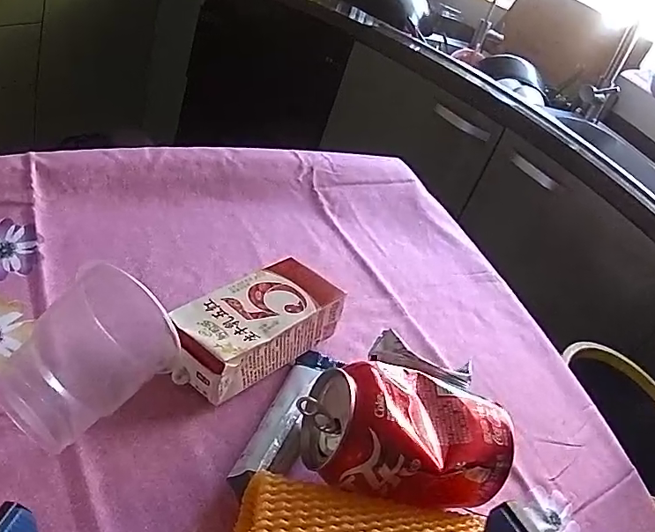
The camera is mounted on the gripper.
The pink table seen at x=176, y=205 sits 44.8cm from the camera.
The bin seen at x=634, y=424 sits 61.6cm from the camera.
The silver wrapper seen at x=278, y=421 sits 28.4cm from the camera.
